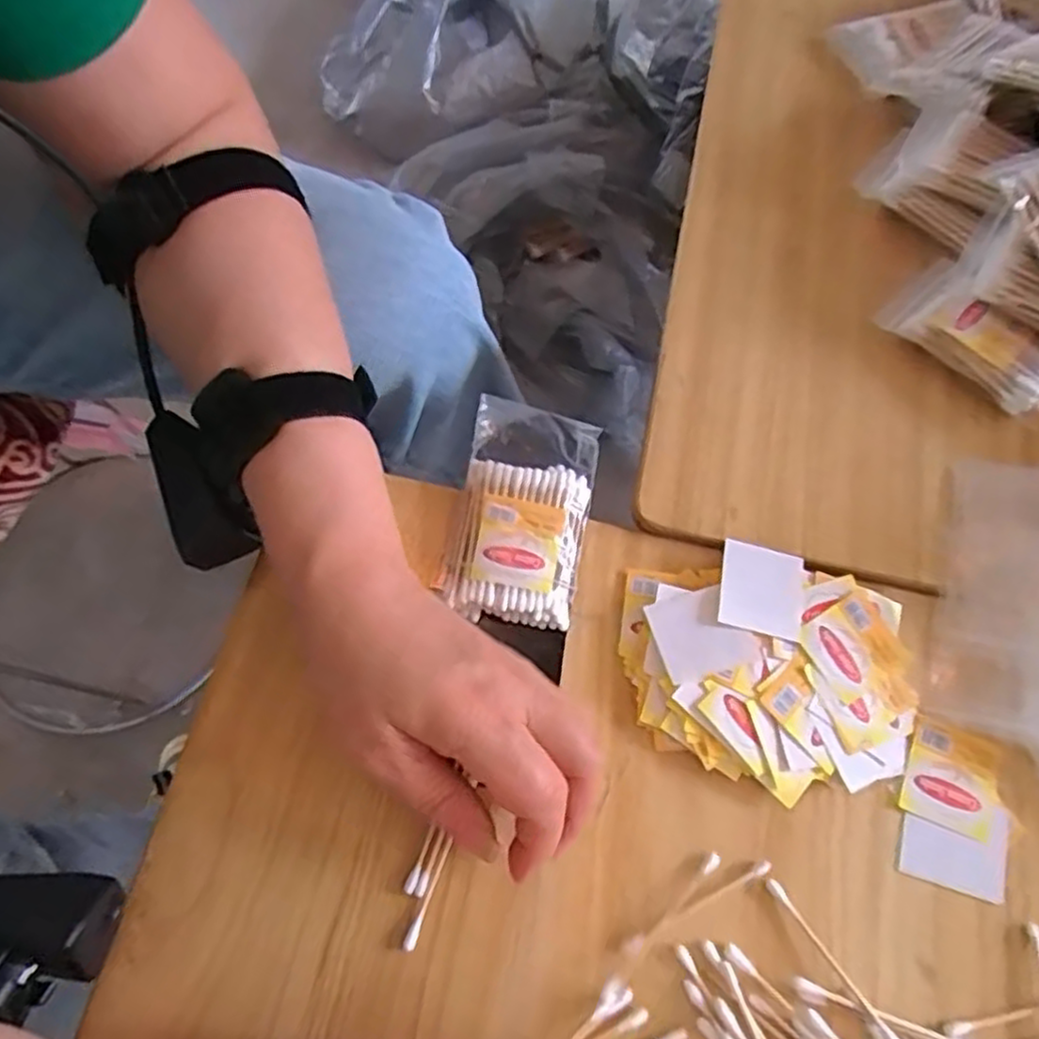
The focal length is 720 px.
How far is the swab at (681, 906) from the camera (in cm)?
29.3
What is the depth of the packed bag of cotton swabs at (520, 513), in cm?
35.3
